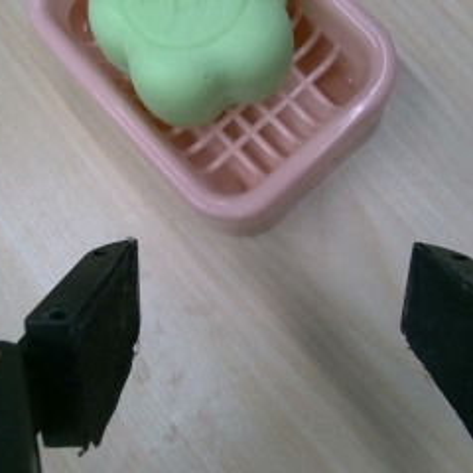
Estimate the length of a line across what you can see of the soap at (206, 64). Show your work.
True size ≈ 5.7 cm
Edges: (113, 64), (290, 64)
Size in the image = 290 - 113 = 177 px
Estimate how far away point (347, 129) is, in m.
0.136
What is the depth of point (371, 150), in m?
0.165
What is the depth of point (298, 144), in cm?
15.3
